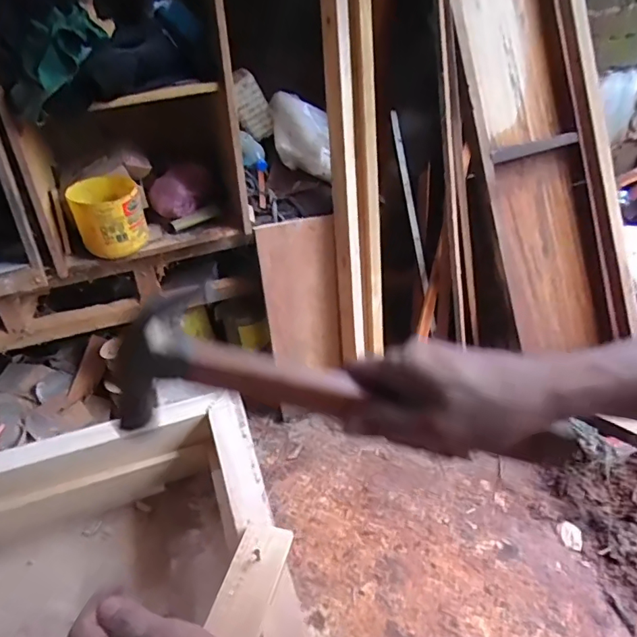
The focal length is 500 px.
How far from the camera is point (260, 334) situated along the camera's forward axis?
1.664 meters

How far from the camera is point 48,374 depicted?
1.779 metres

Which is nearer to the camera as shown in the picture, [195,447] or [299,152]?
[195,447]

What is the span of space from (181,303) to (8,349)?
52.2 centimetres

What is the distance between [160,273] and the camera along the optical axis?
5.013ft

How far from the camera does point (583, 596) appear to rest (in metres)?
1.280

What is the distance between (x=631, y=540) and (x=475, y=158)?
1195 millimetres

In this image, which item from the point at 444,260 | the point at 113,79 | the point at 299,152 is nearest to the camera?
the point at 113,79

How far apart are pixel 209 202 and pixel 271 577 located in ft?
3.588

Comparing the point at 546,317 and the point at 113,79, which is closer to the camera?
the point at 113,79

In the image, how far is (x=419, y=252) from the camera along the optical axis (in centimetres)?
195.7

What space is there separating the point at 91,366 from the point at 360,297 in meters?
0.960

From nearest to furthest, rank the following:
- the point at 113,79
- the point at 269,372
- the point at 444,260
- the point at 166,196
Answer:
the point at 269,372, the point at 113,79, the point at 166,196, the point at 444,260

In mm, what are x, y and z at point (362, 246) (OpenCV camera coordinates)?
(143, -233, 1604)

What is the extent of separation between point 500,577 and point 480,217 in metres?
1.072

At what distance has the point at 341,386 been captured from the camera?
0.329 meters

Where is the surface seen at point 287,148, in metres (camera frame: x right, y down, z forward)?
(-0.095, -0.525, 1.525)

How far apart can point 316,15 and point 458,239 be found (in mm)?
796

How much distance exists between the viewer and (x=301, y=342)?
1.648 meters

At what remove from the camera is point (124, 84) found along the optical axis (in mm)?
1161

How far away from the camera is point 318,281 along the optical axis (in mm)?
1592

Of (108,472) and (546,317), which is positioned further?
(546,317)

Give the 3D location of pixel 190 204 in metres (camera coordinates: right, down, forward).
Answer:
(-0.360, -0.320, 1.394)
